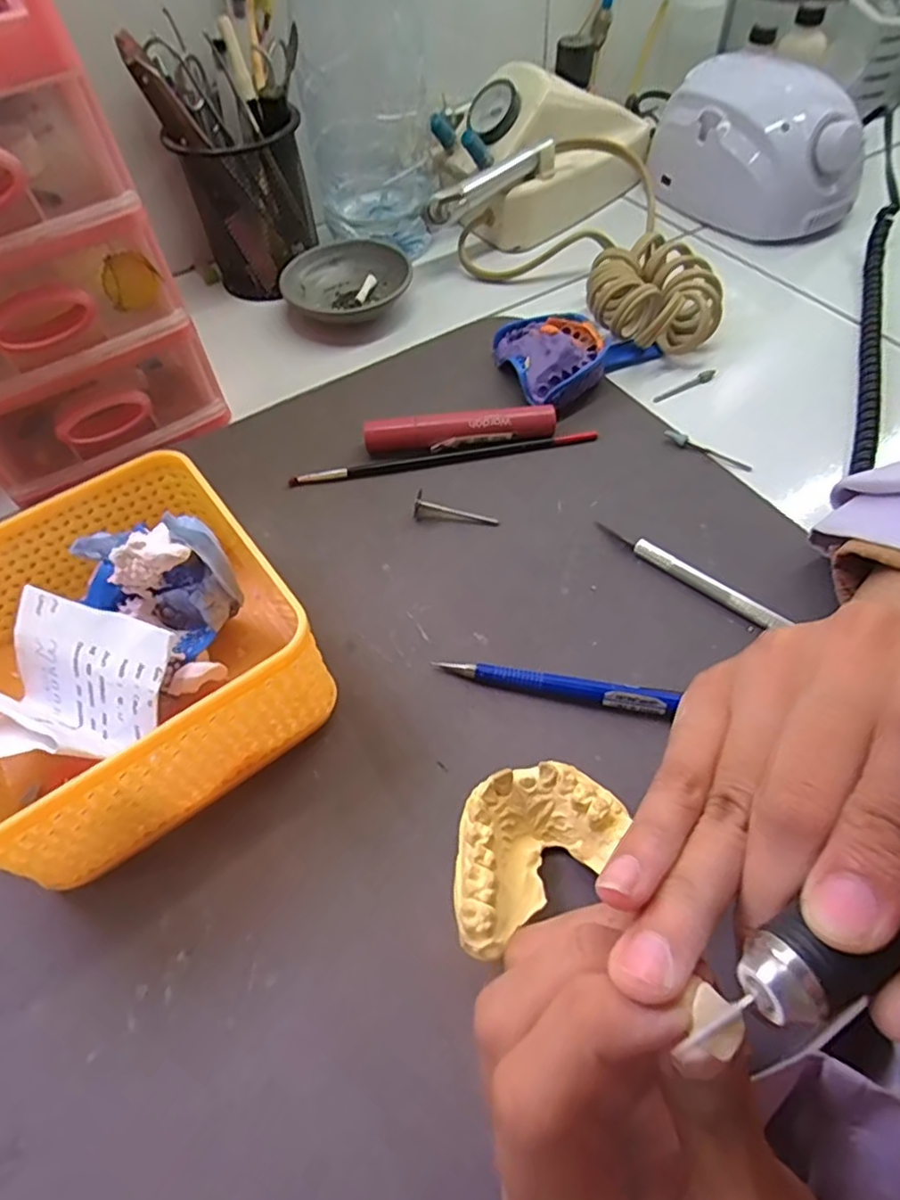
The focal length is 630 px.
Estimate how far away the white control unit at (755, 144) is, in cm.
47.2
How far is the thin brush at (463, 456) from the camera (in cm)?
35.3
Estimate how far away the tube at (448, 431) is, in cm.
35.4
